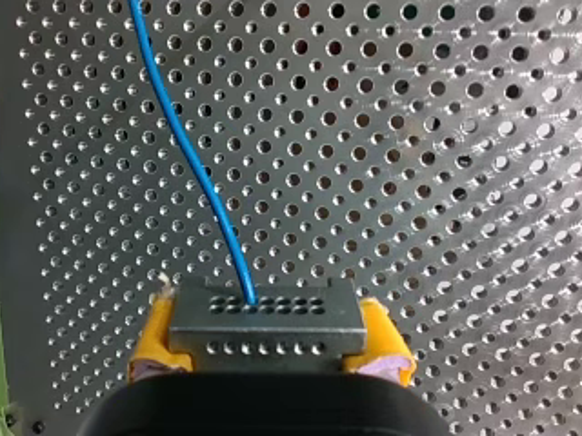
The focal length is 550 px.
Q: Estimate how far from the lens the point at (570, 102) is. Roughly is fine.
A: Approximately 30 cm.
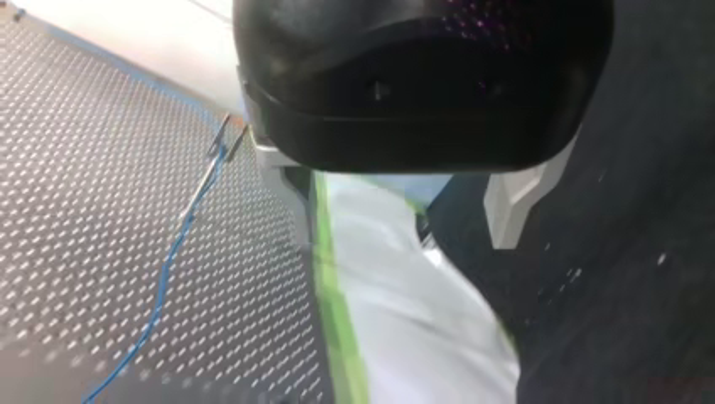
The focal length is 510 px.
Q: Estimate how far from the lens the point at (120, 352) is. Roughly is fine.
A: Approximately 48 cm.
